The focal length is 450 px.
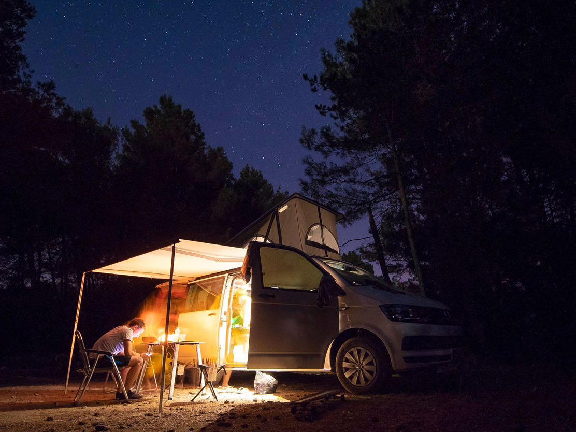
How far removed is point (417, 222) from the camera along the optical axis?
14438 mm

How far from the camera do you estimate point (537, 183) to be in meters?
10.8

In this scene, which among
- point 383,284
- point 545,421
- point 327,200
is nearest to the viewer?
point 545,421

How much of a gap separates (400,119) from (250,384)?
9392 mm

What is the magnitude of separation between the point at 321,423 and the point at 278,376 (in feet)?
15.5

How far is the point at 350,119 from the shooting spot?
56.4ft

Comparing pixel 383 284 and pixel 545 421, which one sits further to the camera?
pixel 383 284

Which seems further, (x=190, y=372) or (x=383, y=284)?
(x=190, y=372)

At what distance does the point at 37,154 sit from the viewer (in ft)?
51.5

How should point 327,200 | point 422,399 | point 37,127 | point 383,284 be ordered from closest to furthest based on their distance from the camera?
point 422,399 → point 383,284 → point 37,127 → point 327,200

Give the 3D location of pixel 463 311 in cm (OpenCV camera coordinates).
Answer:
(467, 254, 1175)

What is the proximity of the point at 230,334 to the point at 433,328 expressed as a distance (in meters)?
3.12

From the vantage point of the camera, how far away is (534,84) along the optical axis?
308 inches

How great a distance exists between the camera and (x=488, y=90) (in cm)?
843

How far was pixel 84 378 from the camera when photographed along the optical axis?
5.83 metres

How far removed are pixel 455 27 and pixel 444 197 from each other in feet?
13.1

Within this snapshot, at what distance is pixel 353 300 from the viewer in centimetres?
585

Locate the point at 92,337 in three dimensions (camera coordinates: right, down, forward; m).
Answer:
(-6.32, 3.95, 14.53)

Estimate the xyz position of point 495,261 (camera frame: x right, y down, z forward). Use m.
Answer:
(5.15, 1.13, 11.01)

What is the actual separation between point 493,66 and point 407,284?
35.0 ft

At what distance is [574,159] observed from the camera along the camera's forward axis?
7.68m

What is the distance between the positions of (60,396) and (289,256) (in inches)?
160

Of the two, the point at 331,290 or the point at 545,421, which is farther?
the point at 331,290
